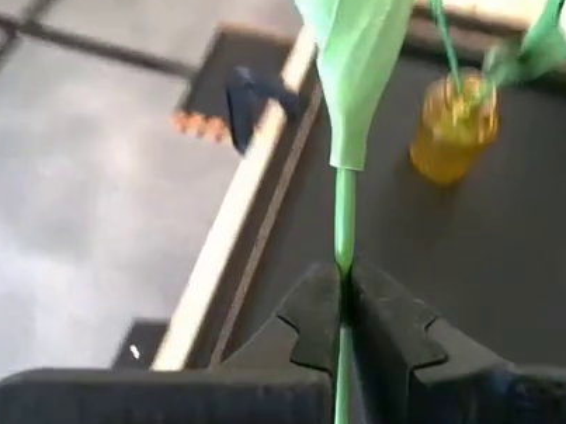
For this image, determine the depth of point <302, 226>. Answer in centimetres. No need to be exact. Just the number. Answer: 43
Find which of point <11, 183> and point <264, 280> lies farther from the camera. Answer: point <11, 183>
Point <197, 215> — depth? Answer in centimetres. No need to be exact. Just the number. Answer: 140
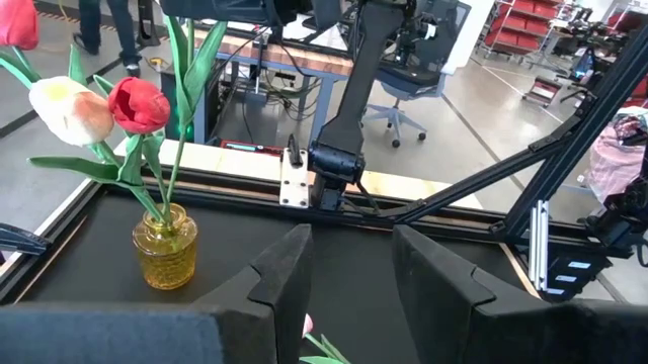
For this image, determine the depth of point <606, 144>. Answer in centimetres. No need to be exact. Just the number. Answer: 221
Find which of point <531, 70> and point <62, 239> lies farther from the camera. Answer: point <531, 70>
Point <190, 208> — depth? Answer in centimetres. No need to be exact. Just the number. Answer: 53
